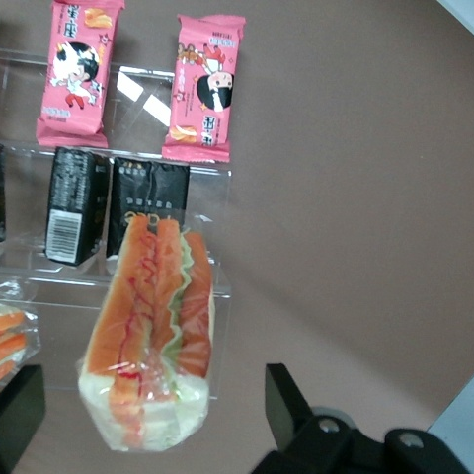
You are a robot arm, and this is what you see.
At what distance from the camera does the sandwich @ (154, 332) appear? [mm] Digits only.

155

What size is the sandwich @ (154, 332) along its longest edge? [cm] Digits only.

14.4

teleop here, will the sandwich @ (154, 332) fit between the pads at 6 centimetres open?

yes

